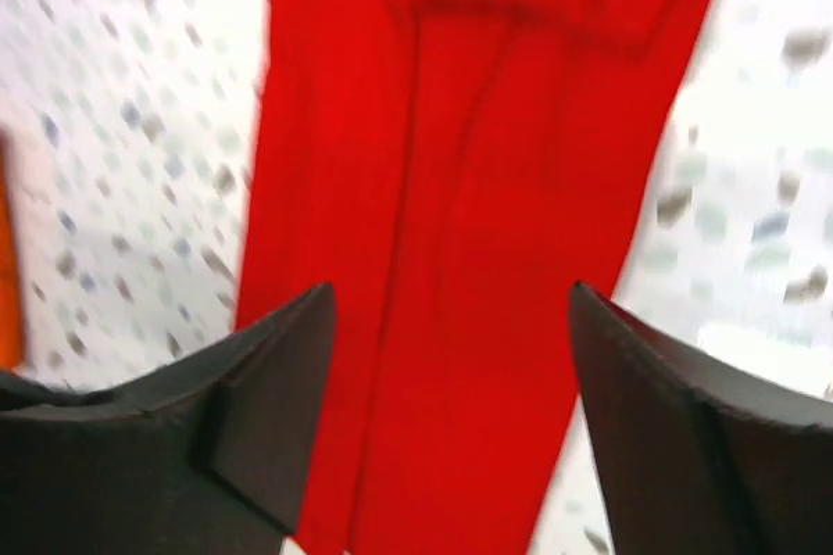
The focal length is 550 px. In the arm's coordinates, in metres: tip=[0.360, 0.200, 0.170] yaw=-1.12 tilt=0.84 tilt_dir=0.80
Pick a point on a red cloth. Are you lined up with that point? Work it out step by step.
Red cloth: at (479, 47)
Where the gripper would land if it went straight down: (555, 236)
Offset right in the image ≈ -0.041 m
Offset up in the image ≈ 0.101 m
Image right, in the arm's axes = (cos(yaw), sin(yaw)) = (cos(-1.12), sin(-1.12)) = (0.436, -0.900)
Image up, in the arm's axes = (-sin(yaw), cos(yaw)) = (0.900, 0.436)
Move = offset right * image right + offset up * image up = -0.041 * (0.436, -0.900) + 0.101 * (0.900, 0.436) = (0.073, 0.081) m
Target = tip + move = (0.360, 0.200) + (0.073, 0.081) = (0.433, 0.281) m
Distance to move = sqrt(0.073^2 + 0.081^2) = 0.109 m
Lined up (within 0.02 m)? 0.109 >= 0.02, so no
